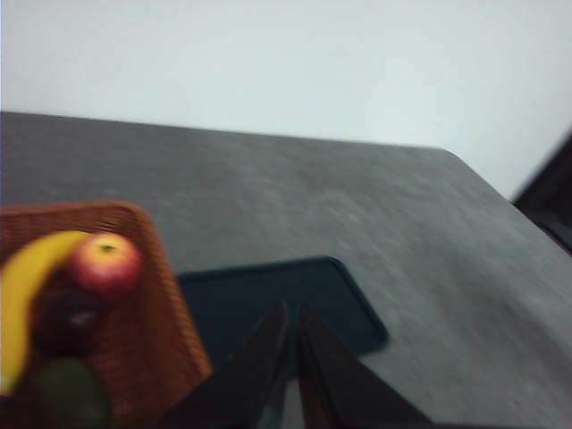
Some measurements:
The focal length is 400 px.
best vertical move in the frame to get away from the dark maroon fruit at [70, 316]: up
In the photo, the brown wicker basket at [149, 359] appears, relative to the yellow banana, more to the right.
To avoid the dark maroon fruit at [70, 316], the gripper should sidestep right.
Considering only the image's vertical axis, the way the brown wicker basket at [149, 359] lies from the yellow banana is down.
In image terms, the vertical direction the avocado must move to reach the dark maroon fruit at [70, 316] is up.
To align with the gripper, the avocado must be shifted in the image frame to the right.
